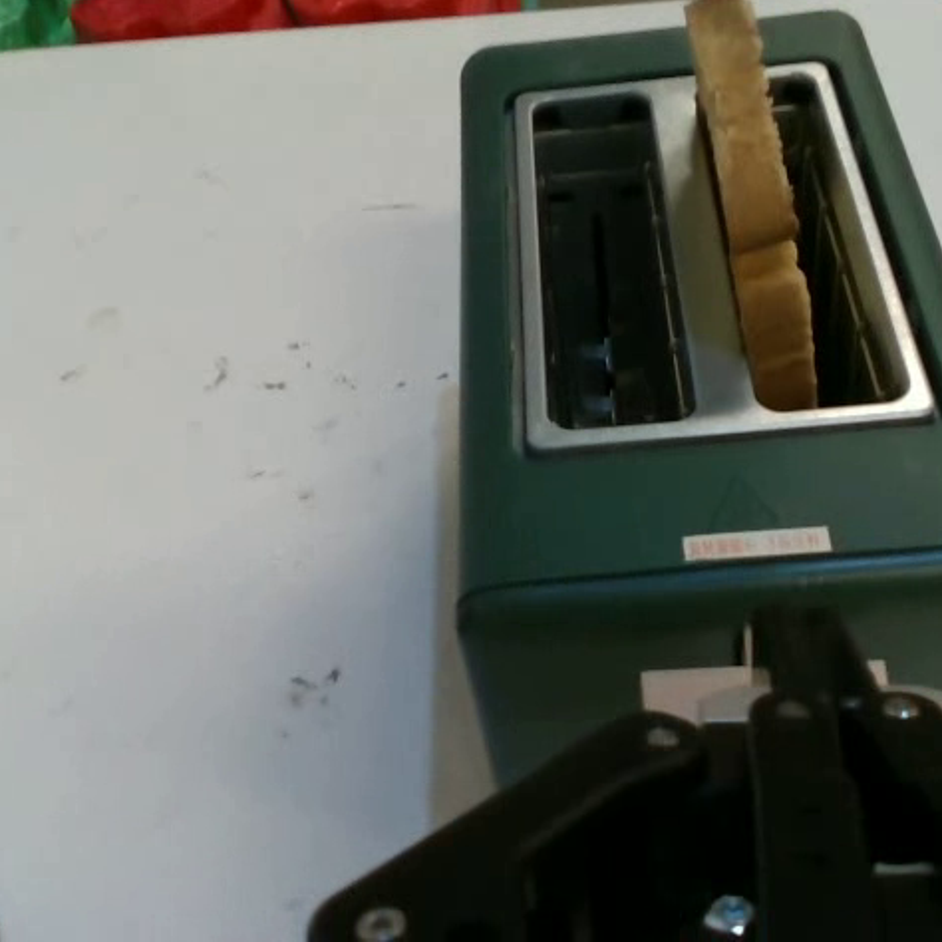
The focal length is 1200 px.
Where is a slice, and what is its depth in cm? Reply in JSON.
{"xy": [754, 205], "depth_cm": 26.0}
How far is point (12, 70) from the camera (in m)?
0.654
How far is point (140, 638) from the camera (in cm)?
42.0
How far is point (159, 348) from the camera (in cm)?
50.7
